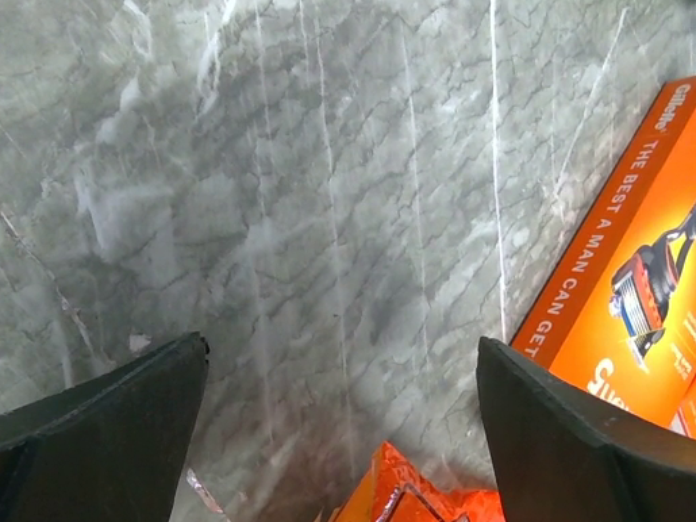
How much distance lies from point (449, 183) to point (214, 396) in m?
0.111

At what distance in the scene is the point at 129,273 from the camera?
5.61 inches

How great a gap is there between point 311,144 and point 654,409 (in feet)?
0.664

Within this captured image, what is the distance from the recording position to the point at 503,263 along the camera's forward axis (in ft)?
0.704

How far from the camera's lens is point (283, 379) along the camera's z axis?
0.168 m

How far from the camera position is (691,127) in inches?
9.22

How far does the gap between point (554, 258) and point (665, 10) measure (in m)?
0.138

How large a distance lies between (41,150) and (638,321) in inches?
9.12

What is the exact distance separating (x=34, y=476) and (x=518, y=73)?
20.4 cm

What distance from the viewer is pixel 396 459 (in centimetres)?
16.2

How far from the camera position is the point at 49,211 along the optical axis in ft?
0.433

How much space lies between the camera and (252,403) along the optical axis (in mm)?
164

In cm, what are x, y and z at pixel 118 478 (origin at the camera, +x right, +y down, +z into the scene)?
(-4.3, 4.1, 9.8)

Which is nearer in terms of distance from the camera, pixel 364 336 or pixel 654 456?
pixel 654 456

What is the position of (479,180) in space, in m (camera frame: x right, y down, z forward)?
(0.050, -0.031, 0.203)

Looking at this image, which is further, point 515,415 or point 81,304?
point 81,304

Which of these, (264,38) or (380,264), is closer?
(264,38)

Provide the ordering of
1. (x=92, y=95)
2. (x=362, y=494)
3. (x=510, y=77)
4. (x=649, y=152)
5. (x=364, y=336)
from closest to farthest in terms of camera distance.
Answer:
(x=92, y=95)
(x=362, y=494)
(x=364, y=336)
(x=510, y=77)
(x=649, y=152)

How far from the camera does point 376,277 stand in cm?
18.3

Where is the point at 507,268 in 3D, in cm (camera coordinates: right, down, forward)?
(6.5, 0.3, 21.6)

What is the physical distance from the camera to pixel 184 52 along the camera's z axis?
5.72 inches

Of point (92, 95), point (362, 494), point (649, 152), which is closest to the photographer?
point (92, 95)

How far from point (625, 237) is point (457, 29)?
0.355ft
